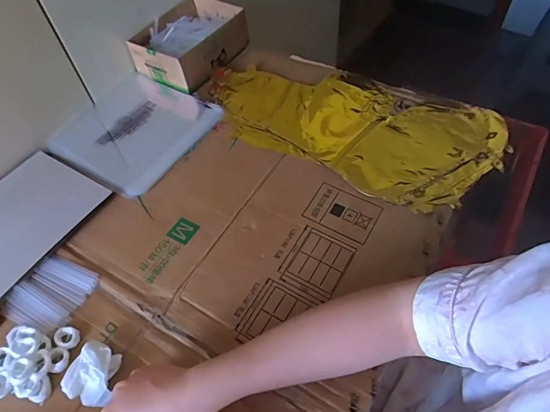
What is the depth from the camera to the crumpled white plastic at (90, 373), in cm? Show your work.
Edge pixels: (99, 341), (70, 399)
True span across the line of sight ~ 6.7 cm
Span in pixels = sqrt((99 - 70)**2 + (399 - 341)**2) = 65 px
Focal length ~ 400 px
Distance = focal length * true span / span in pixels = 400 * 6.7 / 65 = 41.2 cm
